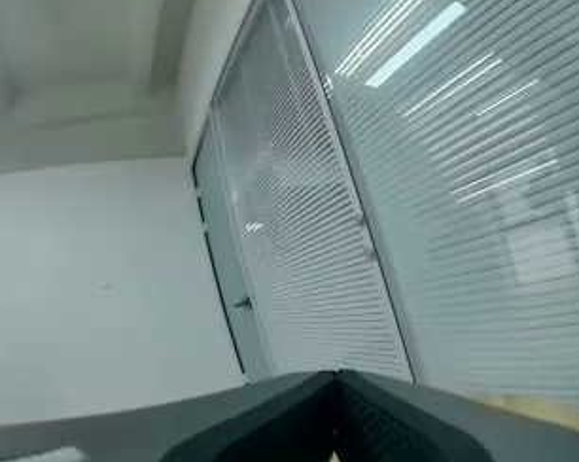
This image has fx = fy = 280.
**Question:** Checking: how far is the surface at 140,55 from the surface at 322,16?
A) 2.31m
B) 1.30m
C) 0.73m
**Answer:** A)

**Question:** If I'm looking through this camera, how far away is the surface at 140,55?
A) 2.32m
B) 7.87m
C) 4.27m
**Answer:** A)

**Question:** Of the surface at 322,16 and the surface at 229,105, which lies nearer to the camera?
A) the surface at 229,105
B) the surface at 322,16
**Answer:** B)

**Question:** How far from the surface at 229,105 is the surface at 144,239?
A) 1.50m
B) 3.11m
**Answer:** A)

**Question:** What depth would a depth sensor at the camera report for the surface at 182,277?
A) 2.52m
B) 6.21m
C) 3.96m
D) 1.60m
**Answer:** A)

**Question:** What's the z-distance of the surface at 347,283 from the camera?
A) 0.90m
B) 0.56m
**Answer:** A)

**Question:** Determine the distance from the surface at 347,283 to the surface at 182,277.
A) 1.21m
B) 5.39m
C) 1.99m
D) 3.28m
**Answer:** C)

